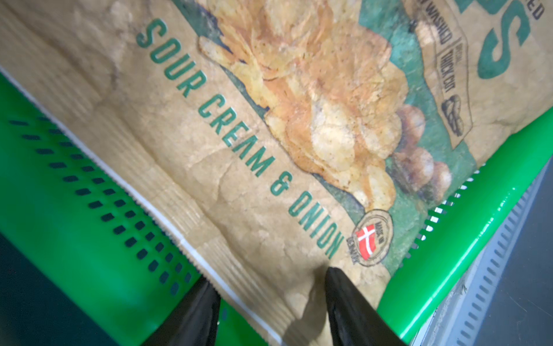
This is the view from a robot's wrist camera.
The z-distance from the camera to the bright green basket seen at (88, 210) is 3.0 inches.
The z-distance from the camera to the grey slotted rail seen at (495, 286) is 9.8 inches.
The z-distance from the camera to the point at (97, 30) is 2.7 inches.
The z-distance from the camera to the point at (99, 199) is 3.2 inches.
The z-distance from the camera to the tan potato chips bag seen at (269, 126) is 3.5 inches.
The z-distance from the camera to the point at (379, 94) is 3.8 inches.
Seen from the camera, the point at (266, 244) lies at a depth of 3.4 inches.
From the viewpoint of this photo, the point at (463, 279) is 9.3 inches away.
